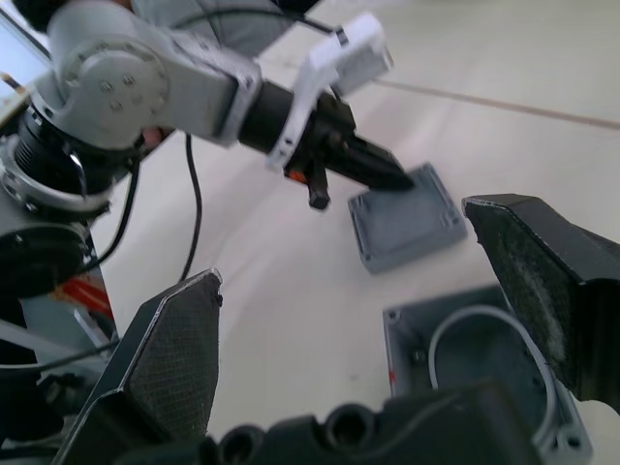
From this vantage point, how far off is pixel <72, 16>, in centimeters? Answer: 19.8
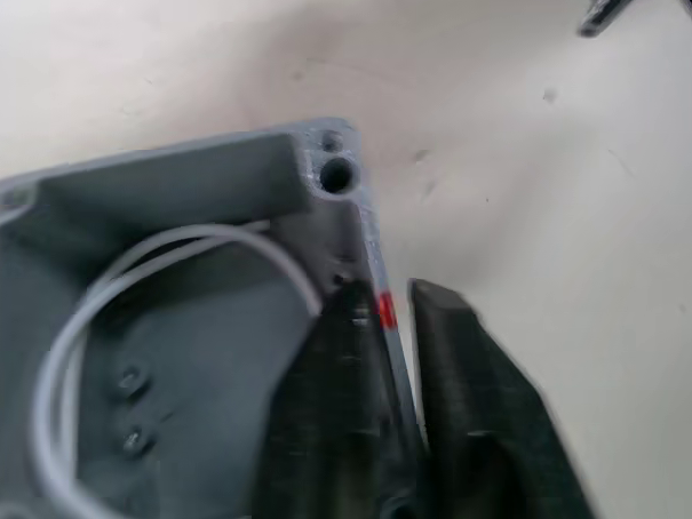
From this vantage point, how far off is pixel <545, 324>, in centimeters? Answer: 12.5
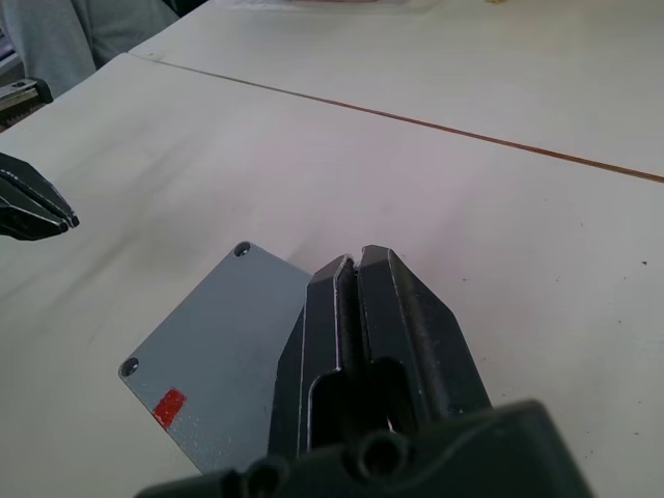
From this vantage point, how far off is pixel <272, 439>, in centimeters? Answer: 6.1
